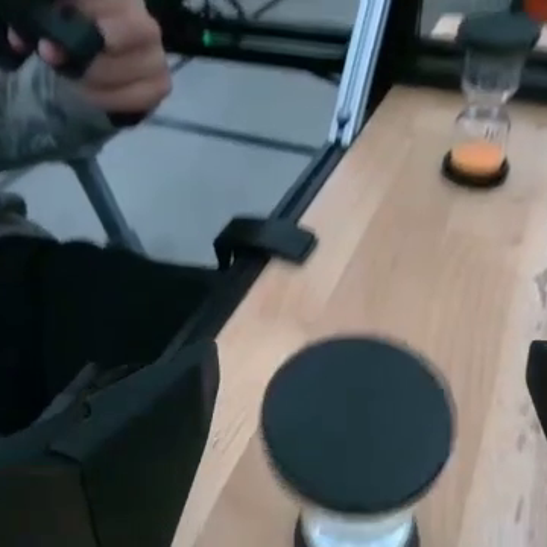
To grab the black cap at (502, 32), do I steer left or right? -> Right
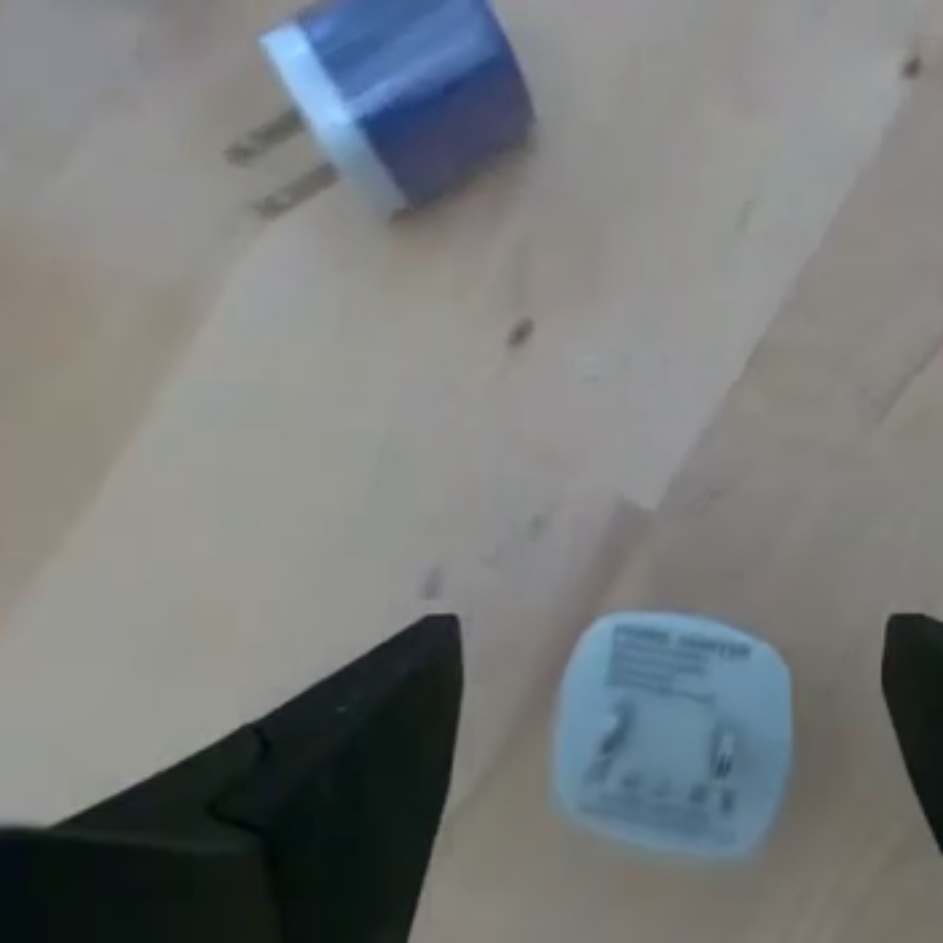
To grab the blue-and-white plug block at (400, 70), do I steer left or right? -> Left
